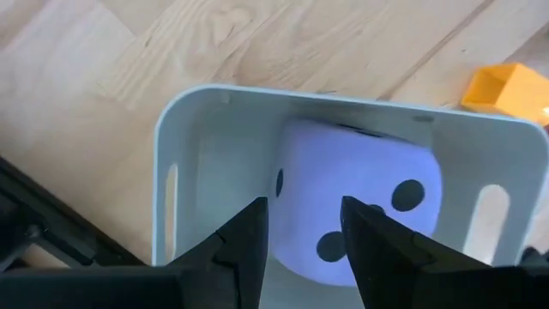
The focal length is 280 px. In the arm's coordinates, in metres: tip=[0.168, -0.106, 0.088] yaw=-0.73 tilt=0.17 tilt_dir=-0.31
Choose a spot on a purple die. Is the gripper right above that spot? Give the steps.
Purple die: pixel (350, 171)
Spot straight below the gripper: (291, 185)
Error right in the image: about 0.025 m
Error up in the image: about 0.008 m
Image right, in the arm's axes = (cos(yaw), sin(yaw)) = (cos(-0.73), sin(-0.73)) = (0.745, -0.667)
Image up, in the arm's axes = (-sin(yaw), cos(yaw)) = (0.667, 0.745)
Move = error right * image right + error up * image up = 0.025 * (0.745, -0.667) + 0.008 * (0.667, 0.745) = (0.024, -0.011) m
New position = tip + move = (0.168, -0.106) + (0.024, -0.011) = (0.192, -0.117) m
Length of the move = sqrt(0.024^2 + (-0.011)^2) = 0.026 m
Lined up (within 0.02 m)? 0.026 >= 0.02, so no
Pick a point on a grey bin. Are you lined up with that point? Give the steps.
Grey bin: pixel (197, 154)
Spot straight below the gripper: (291, 185)
Error right in the image: about -0.051 m
Error up in the image: about -0.004 m
Image right, in the arm's axes = (cos(yaw), sin(yaw)) = (cos(-0.73), sin(-0.73)) = (0.745, -0.667)
Image up, in the arm's axes = (-sin(yaw), cos(yaw)) = (0.667, 0.745)
Move = error right * image right + error up * image up = -0.051 * (0.745, -0.667) + (-0.004) * (0.667, 0.745) = (-0.041, 0.031) m
New position = tip + move = (0.168, -0.106) + (-0.041, 0.031) = (0.127, -0.075) m
Length of the move = sqrt((-0.041)^2 + 0.031^2) = 0.051 m
Lined up (within 0.02 m)? 0.051 >= 0.02, so no
